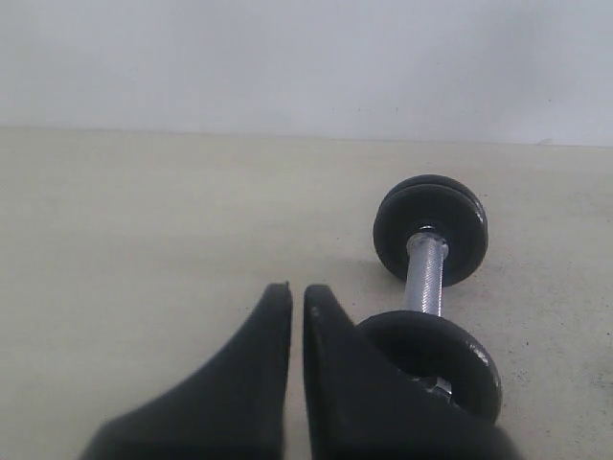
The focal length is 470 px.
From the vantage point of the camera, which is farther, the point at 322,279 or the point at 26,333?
the point at 322,279

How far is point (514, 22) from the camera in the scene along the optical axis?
589 millimetres

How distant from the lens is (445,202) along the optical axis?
14.66 inches

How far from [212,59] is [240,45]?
4.3 cm

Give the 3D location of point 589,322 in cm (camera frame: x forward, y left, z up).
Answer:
(38.1, -22.8, -9.1)

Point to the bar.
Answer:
(428, 278)

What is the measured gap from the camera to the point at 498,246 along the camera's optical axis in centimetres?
46.2

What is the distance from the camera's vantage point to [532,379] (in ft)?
1.083

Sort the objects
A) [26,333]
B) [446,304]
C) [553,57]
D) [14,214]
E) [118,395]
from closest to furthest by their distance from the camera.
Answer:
[118,395] → [26,333] → [446,304] → [14,214] → [553,57]

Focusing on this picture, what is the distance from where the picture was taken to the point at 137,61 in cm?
62.6

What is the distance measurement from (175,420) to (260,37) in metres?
0.600

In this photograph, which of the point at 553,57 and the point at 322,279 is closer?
the point at 322,279

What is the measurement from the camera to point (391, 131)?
670 mm

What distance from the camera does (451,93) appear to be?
0.639 m

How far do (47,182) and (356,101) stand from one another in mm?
398

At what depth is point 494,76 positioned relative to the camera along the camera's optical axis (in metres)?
0.625

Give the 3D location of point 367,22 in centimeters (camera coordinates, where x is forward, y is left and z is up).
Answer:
(59.3, -7.8, 23.2)

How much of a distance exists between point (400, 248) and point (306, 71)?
1.087 ft
